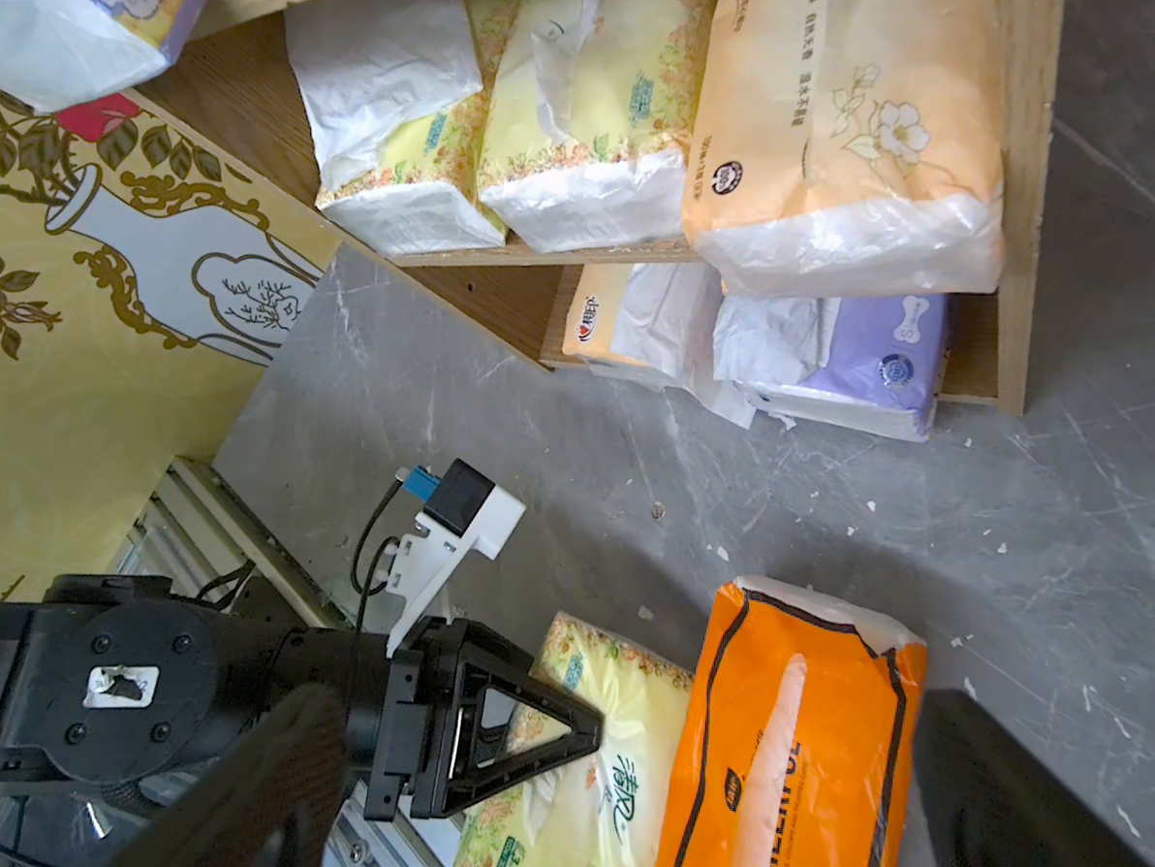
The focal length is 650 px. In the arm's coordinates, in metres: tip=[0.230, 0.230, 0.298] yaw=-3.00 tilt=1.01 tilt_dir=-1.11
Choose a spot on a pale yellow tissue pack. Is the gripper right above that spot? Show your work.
Pale yellow tissue pack: pixel (554, 858)
Where the gripper would land: (860, 716)
Error right in the image ≈ -0.155 m
Error up in the image ≈ -0.060 m
Image right, in the arm's axes = (cos(yaw), sin(yaw)) = (cos(-3.00), sin(-3.00)) = (-0.990, -0.141)
Image up, in the arm's axes = (-sin(yaw), cos(yaw)) = (0.141, -0.990)
Move = error right × image right + error up × image up = -0.155 × (-0.990, -0.141) + (-0.060) × (0.141, -0.990) = (0.145, 0.081) m
New position = tip + move = (0.230, 0.230) + (0.145, 0.081) = (0.375, 0.311) m
Distance to move = √(0.145² + 0.081²) = 0.166 m
Lined up (within 0.02 m)? 0.166 ≥ 0.02, so no
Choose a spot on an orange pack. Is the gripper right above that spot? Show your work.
Orange pack: pixel (794, 761)
Where the gripper would land: (860, 716)
Error right in the image ≈ -0.029 m
Error up in the image ≈ -0.016 m
Image right, in the arm's axes = (cos(yaw), sin(yaw)) = (cos(-3.00), sin(-3.00)) = (-0.990, -0.141)
Image up, in the arm's axes = (-sin(yaw), cos(yaw)) = (0.141, -0.990)
Move = error right × image right + error up × image up = -0.029 × (-0.990, -0.141) + (-0.016) × (0.141, -0.990) = (0.026, 0.020) m
New position = tip + move = (0.230, 0.230) + (0.026, 0.020) = (0.256, 0.250) m
Distance to move = √(0.026² + 0.020²) = 0.033 m
Lined up (within 0.02 m)? 0.033 ≥ 0.02, so no
